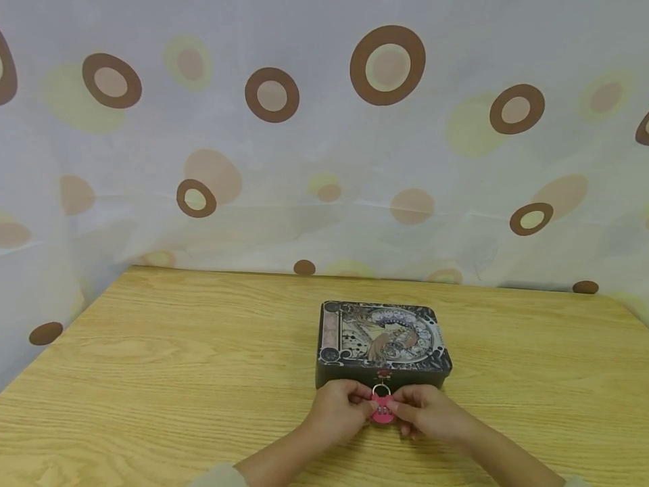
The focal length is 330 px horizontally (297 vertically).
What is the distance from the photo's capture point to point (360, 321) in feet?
1.592

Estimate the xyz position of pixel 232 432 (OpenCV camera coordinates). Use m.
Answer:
(-0.111, 0.254, 0.407)

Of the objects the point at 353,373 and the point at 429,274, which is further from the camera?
the point at 429,274

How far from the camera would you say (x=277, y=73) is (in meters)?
0.440

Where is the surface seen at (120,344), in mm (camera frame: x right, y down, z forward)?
(-310, 170, 517)

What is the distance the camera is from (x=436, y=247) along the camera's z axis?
63.0 centimetres

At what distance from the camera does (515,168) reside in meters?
0.529

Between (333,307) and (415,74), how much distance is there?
382 mm

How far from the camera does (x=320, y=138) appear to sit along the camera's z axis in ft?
1.665

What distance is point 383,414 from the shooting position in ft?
1.326

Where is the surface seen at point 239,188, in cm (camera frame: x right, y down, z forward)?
(-13.8, -9.9, 55.2)

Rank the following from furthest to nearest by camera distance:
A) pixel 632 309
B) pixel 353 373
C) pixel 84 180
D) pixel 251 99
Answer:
pixel 632 309, pixel 84 180, pixel 251 99, pixel 353 373

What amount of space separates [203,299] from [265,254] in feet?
0.474

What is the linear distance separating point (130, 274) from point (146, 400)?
31.8 cm

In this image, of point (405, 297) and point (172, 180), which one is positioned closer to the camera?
point (172, 180)

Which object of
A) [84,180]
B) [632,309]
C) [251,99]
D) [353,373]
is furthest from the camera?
[632,309]

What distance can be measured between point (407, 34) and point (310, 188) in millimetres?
268

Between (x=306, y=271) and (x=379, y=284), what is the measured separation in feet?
0.498

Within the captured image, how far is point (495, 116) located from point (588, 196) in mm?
237

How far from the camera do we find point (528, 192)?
551 mm

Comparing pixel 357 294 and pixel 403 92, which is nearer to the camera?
pixel 403 92

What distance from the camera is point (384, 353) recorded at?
0.435 m

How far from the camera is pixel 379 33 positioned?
1.375ft
